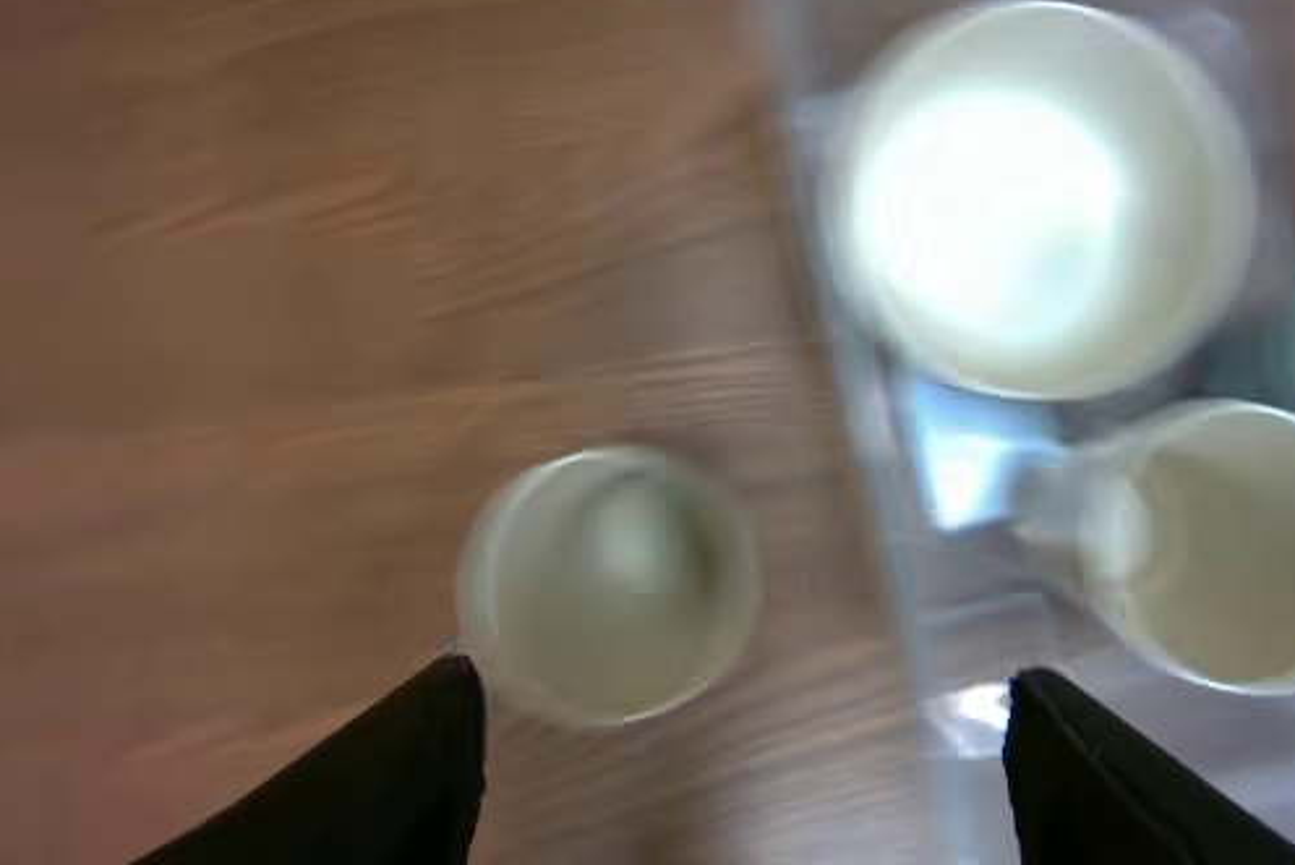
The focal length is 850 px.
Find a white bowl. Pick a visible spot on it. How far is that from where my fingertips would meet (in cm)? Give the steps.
Where the fingertips would meet: pixel (745, 698), depth ≈ 9.5 cm
White bowl: pixel (1043, 181), depth ≈ 41.9 cm
Forward = object depth - fingertip depth = 41.9 - 9.5 = 32.4 cm
Right of the fingertips ≈ 14.4 cm
Down from the fingertips ≈ -14.1 cm
Straight-line distance = √(forward² + right² + down²) = √(32.4² + 14.4² + (-14.1)²) = 38.2 cm
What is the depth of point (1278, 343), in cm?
37.1
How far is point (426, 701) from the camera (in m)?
0.08
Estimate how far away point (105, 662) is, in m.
0.45
